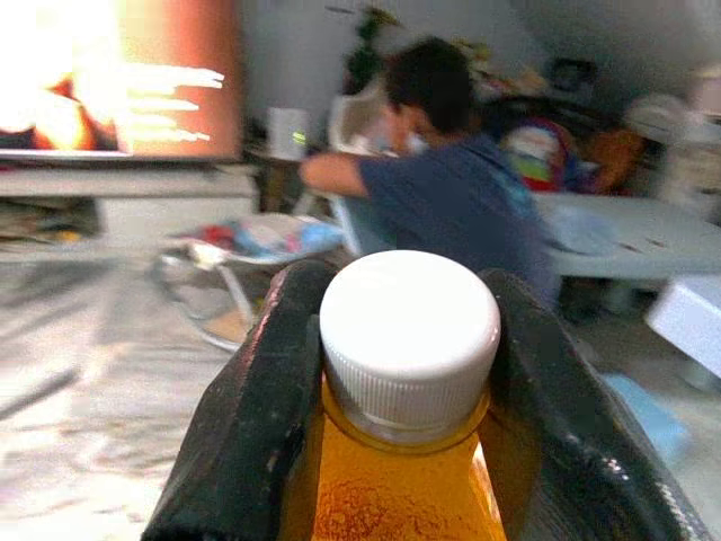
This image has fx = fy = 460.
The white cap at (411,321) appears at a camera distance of 6.7 centimeters.
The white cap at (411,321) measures 2.5 centimeters across.
